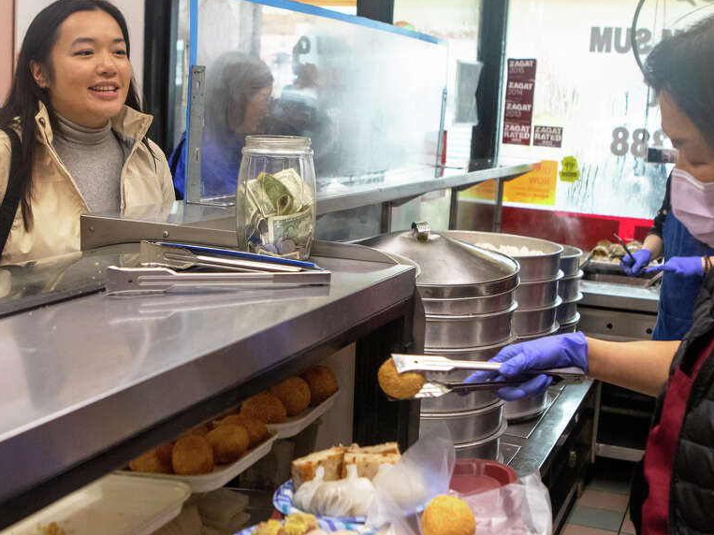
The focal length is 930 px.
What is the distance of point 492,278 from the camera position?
2380mm

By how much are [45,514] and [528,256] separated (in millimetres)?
2159

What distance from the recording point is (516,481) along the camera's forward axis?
5.03ft

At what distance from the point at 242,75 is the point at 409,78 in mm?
1170

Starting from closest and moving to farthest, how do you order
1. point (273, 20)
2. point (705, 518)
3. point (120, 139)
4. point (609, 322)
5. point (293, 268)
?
point (705, 518) → point (293, 268) → point (273, 20) → point (120, 139) → point (609, 322)

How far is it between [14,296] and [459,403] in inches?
51.0

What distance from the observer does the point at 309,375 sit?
1.64 m

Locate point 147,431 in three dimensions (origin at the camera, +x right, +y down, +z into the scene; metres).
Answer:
(-0.22, 0.17, 0.98)

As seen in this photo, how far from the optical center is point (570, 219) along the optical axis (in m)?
5.47

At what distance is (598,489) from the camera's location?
448 centimetres

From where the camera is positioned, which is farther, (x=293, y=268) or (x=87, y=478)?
(x=293, y=268)

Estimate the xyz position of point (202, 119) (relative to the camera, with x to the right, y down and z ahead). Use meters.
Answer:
(-0.36, -0.34, 2.17)

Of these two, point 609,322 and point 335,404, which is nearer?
point 335,404

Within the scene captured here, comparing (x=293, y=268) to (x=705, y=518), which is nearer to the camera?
(x=705, y=518)

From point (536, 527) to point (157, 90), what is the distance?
4363 mm

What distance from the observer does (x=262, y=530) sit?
1.20 meters

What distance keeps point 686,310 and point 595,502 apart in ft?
3.73

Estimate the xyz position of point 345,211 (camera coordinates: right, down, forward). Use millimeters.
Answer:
(-34, -173, 2901)

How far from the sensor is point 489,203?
186 inches

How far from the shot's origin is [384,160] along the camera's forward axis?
3.27 m

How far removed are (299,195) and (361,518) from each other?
605 millimetres

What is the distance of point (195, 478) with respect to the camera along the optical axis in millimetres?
1307

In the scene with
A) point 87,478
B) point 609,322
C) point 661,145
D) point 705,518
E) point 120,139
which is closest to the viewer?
point 87,478
